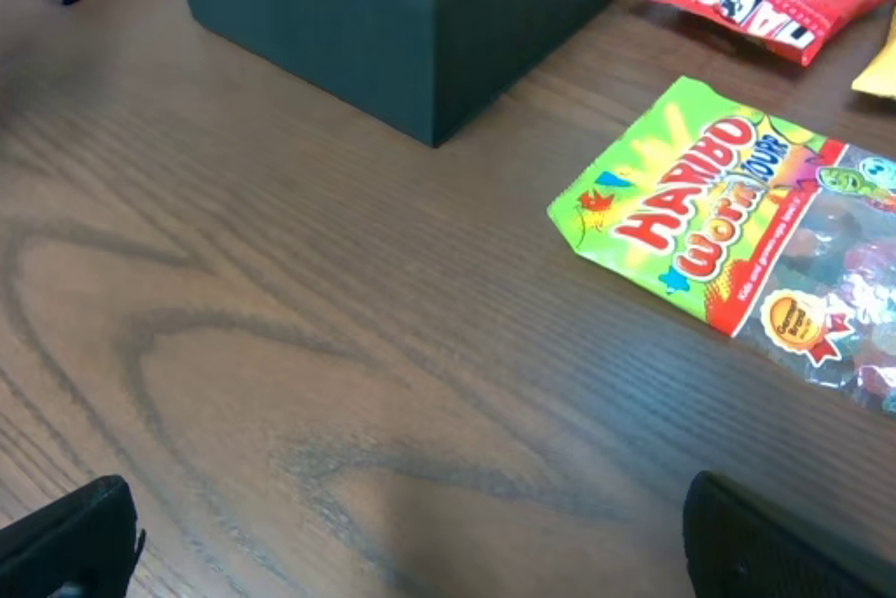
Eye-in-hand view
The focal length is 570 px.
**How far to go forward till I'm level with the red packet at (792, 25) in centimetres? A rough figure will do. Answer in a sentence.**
The forward distance from the fingertips along the gripper's pointing direction to the red packet at (792, 25) is 28 cm.

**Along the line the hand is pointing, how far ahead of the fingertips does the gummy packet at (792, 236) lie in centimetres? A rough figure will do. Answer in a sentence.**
Moving straight along its axis, the tool tip reaches the level of the gummy packet at (792, 236) after 15 cm.

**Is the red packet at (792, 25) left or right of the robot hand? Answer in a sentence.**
Relative to the gripper, the red packet at (792, 25) is on the right.

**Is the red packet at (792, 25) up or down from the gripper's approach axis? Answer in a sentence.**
In gripper coordinates, the vertical direction toward the red packet at (792, 25) is up.

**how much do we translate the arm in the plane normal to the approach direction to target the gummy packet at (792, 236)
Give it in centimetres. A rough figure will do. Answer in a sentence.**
Depth aside, aligning with the gummy packet at (792, 236) needs a move of 16 cm right and 0 cm up.

